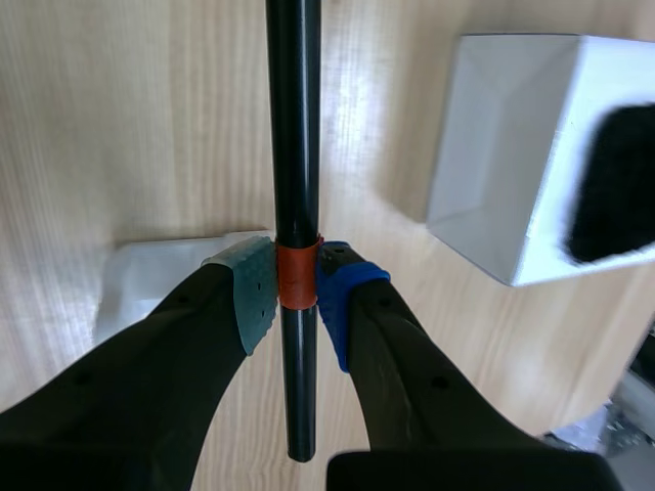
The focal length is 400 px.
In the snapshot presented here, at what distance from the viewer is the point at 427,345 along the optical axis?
7.2 centimetres

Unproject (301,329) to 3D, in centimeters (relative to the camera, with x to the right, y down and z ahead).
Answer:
(-1.0, 2.7, 12.5)

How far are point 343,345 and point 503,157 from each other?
138mm

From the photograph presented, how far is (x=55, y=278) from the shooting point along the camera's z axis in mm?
200

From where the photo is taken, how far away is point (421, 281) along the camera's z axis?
0.285m

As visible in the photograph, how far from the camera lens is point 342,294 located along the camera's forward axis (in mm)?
94

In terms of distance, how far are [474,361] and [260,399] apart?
0.618 ft

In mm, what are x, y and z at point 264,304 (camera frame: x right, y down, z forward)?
(-20, 17, 114)

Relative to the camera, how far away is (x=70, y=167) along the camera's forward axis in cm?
18.0

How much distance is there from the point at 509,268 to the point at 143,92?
0.618 feet

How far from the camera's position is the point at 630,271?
36.7 centimetres

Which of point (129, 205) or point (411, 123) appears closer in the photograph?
point (129, 205)

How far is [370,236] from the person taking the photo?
253mm

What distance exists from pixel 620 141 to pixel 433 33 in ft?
0.341

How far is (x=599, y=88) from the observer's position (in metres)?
0.159

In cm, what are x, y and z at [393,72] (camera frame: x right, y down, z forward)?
(3.1, -9.0, 20.9)

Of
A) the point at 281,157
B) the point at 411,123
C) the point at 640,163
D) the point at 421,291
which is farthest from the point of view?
the point at 421,291

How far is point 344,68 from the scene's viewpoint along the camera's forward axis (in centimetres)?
20.0

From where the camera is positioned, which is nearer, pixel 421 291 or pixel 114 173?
pixel 114 173

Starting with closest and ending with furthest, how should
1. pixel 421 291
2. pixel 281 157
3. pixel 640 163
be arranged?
pixel 281 157 → pixel 640 163 → pixel 421 291

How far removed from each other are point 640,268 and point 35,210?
46.7 centimetres

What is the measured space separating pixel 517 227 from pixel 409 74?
0.322 ft

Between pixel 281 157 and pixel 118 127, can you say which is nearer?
pixel 281 157
